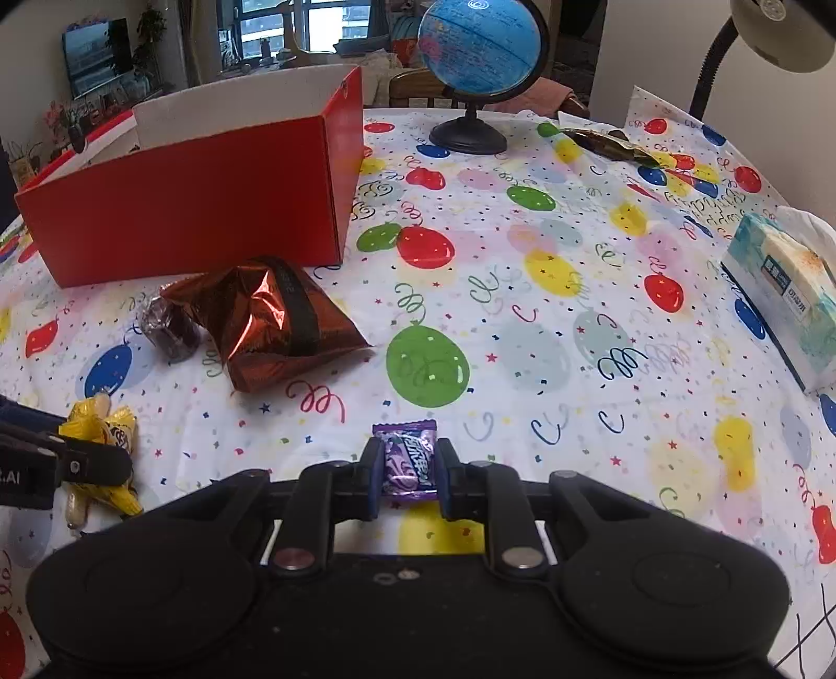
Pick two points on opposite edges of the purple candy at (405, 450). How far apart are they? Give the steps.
Physical size: about 3.1 cm
Endpoints: (404, 422), (408, 501)
Size in pixels = sqrt((408 - 404)^2 + (501 - 422)^2) = 79 px
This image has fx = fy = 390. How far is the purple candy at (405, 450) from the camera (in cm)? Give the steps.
Depth = focal length * physical size / size in pixels = 390 * 3.1 / 79 = 15.3 cm
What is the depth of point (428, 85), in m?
0.714
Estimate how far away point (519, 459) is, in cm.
17.2
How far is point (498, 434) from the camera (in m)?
0.180
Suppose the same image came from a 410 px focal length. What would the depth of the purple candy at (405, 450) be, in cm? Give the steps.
Depth = focal length * physical size / size in pixels = 410 * 3.1 / 79 = 16.1 cm
